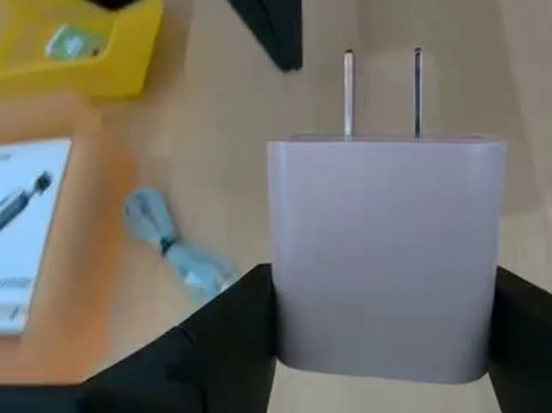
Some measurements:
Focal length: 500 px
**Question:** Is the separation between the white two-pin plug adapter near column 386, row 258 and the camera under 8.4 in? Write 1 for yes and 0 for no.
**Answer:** 1

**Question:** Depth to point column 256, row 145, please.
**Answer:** 33.9 cm

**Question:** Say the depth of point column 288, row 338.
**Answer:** 9.5 cm

